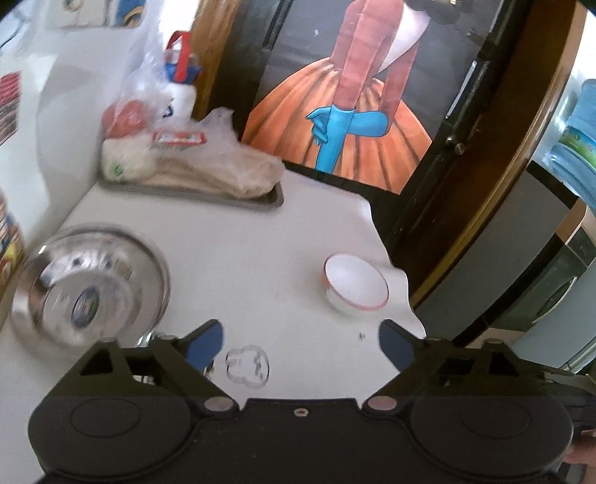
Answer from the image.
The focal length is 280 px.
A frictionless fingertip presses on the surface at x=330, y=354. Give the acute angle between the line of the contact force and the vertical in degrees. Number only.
0
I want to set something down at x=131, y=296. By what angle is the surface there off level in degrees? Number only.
27
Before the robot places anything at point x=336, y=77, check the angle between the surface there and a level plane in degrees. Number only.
90
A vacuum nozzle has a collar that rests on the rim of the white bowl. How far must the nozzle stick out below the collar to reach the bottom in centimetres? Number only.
2.3
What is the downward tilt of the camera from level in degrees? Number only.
36
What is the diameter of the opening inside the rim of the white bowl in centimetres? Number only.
8.2
